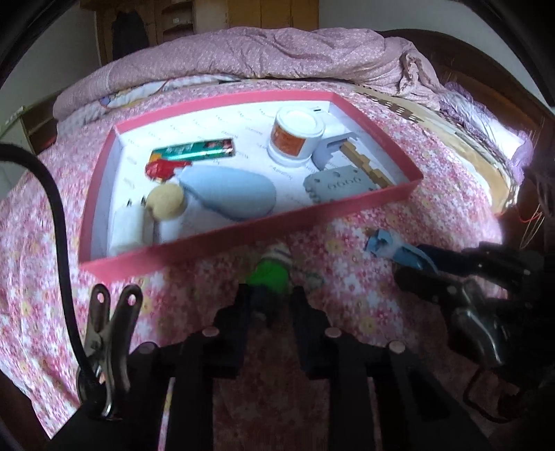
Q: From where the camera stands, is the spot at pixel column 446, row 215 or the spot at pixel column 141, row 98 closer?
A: The spot at pixel column 446, row 215
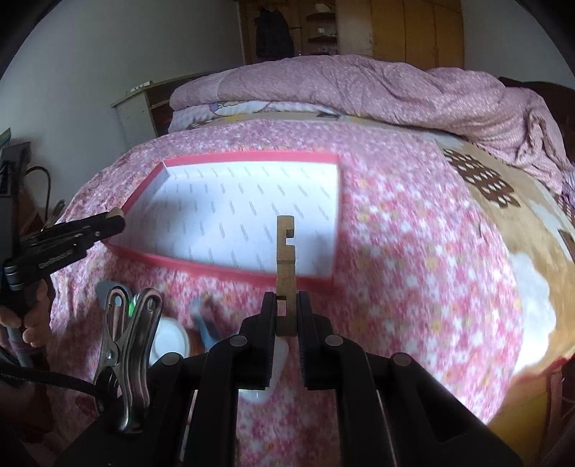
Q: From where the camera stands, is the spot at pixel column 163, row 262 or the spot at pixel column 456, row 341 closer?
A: The spot at pixel column 456, row 341
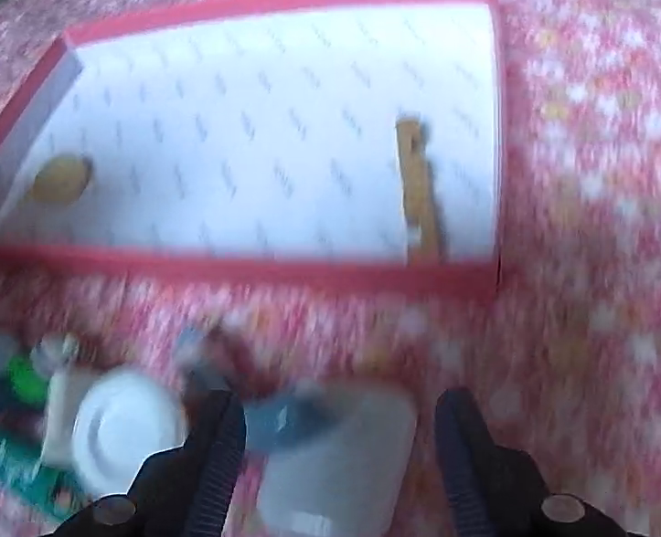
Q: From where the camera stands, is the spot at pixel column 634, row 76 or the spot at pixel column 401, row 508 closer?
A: The spot at pixel column 401, row 508
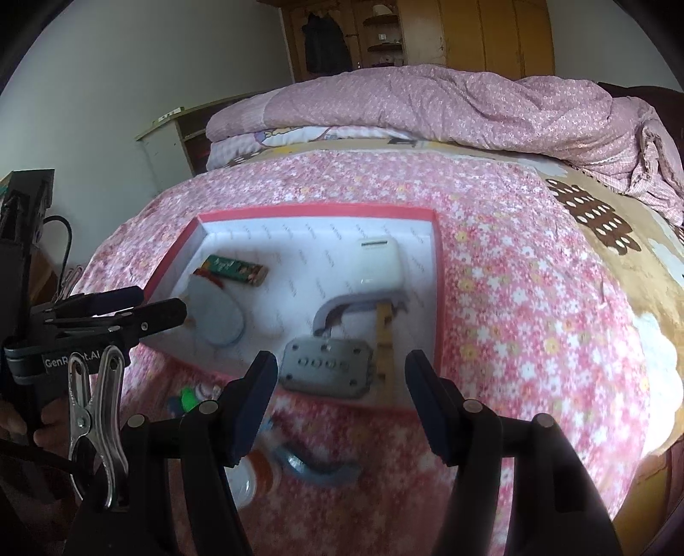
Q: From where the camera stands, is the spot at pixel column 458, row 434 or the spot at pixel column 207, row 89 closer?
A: The spot at pixel column 458, row 434
